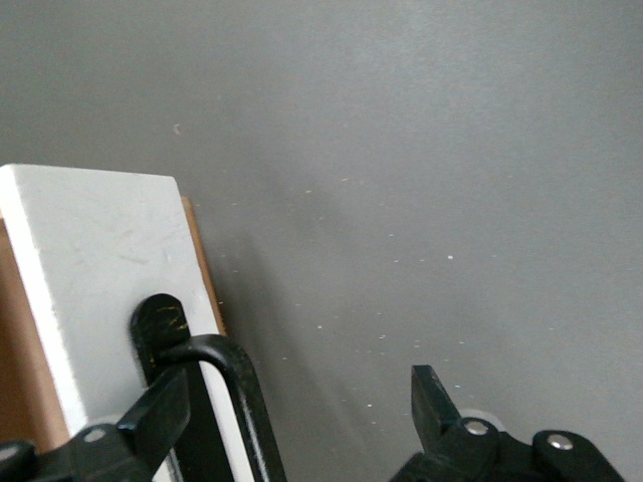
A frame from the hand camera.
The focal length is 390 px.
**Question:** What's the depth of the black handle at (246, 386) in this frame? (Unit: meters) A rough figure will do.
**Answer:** 0.14 meters.

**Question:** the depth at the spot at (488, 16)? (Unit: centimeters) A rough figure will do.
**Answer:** 26 centimeters.

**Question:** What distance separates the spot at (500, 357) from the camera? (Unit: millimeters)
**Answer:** 277 millimeters.

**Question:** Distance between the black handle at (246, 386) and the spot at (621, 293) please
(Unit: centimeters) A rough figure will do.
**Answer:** 25 centimeters.

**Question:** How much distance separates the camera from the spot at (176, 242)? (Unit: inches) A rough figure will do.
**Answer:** 8 inches.

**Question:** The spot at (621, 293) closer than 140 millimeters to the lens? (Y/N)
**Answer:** N.

